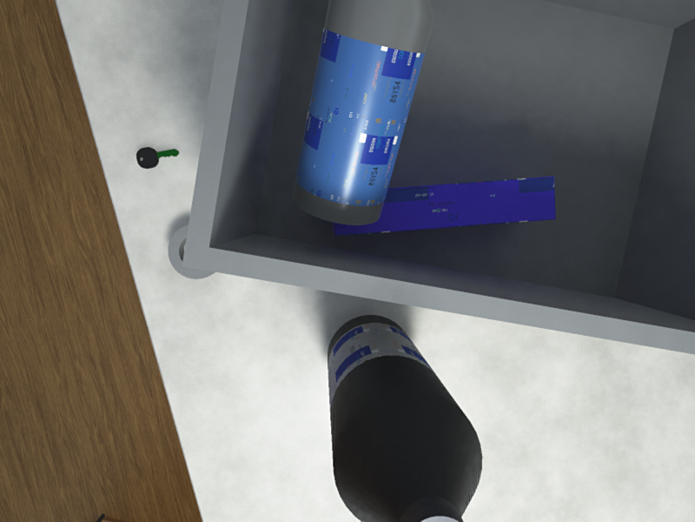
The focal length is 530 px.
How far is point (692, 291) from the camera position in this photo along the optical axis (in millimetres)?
436

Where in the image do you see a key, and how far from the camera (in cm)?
(153, 157), 50.7 cm

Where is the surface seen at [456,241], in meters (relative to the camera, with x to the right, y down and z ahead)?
(0.110, -0.020, 0.531)

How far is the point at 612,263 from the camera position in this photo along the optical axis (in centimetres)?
54.1

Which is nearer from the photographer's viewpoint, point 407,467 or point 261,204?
point 407,467

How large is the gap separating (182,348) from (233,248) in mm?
244

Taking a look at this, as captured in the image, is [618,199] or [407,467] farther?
[618,199]

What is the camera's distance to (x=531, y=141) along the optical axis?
52.6cm

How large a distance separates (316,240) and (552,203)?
22.0cm

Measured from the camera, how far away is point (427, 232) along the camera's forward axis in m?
0.529

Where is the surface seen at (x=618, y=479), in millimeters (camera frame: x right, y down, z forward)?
(290, 234, 566)

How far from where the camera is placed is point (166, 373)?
1.739ft

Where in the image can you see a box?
(461,205)

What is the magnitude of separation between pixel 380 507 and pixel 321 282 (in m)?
0.124

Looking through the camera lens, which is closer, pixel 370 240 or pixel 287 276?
pixel 287 276

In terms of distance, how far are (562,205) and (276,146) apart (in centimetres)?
29.2

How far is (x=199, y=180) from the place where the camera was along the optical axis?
30.0cm

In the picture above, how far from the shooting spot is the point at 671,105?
1.660ft

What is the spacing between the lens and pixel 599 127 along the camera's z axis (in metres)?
0.528
